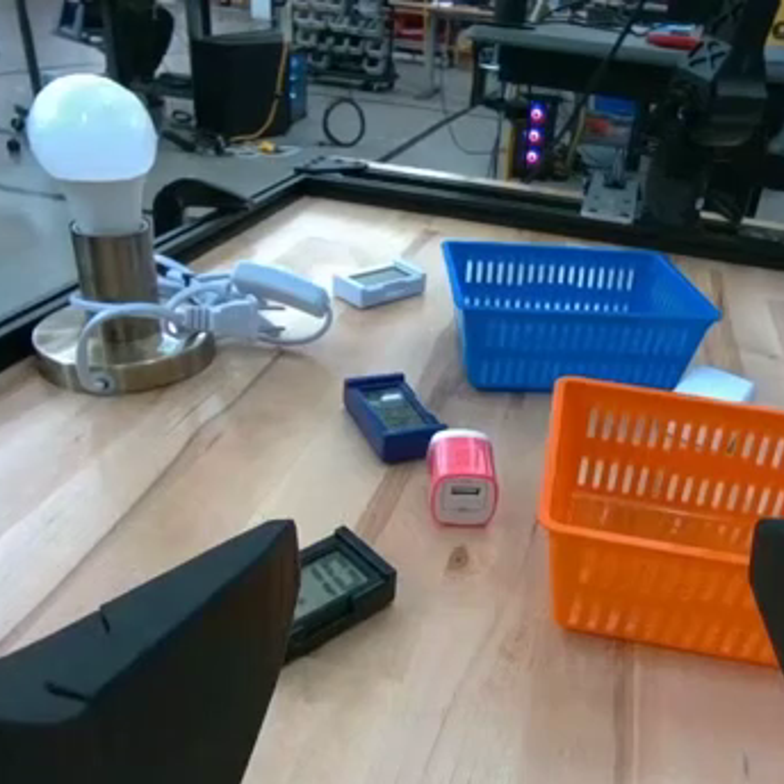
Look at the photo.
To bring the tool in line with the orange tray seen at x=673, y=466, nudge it right.
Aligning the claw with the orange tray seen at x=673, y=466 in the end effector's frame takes 8.1 centimetres to the right and 7.6 centimetres down.
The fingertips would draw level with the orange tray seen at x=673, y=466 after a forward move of 20.3 centimetres.
